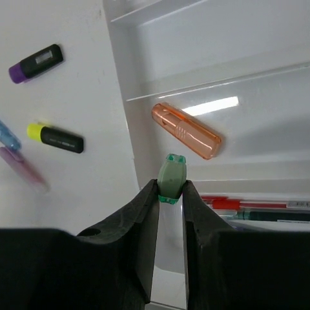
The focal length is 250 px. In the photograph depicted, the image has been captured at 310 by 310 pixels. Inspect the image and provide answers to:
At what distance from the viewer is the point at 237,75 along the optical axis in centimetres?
23.3

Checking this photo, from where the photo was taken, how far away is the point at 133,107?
28.0 cm

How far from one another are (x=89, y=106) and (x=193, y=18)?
181mm

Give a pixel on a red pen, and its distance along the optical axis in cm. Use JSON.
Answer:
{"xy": [265, 205], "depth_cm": 24.6}

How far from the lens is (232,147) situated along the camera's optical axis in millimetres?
253

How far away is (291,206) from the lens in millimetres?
232

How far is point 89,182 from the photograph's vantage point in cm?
39.3

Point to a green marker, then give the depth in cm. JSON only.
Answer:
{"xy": [173, 173], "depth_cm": 13.9}

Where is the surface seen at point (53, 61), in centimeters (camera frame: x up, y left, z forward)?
(12.7, 13.6, 35.3)

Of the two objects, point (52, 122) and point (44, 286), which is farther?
point (52, 122)

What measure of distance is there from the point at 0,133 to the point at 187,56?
37.4 centimetres

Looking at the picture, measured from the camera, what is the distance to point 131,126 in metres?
0.277

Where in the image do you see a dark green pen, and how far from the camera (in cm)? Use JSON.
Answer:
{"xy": [291, 217], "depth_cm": 23.2}

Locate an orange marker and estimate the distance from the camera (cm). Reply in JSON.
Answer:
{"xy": [186, 131], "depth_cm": 26.4}

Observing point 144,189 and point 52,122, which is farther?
point 52,122

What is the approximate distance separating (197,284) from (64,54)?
1.194 feet

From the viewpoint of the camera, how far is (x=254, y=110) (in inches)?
9.14

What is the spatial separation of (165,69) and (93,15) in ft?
0.398

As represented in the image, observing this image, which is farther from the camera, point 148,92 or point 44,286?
point 148,92

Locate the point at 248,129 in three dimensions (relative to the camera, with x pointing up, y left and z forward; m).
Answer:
(0.025, -0.091, 0.240)

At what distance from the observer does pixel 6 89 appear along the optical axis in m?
0.444
